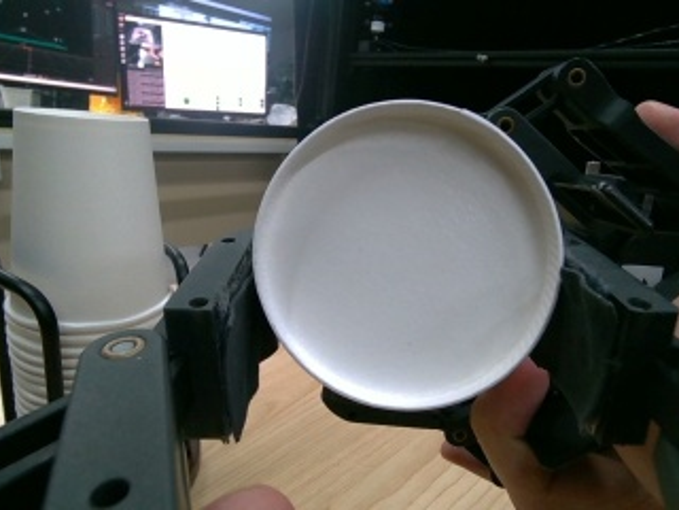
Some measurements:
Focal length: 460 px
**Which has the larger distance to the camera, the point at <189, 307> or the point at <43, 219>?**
point at <43, 219>

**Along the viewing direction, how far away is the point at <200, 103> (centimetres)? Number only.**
201.5

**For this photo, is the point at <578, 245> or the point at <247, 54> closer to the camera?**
point at <578, 245>

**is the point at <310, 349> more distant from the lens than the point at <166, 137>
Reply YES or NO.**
NO

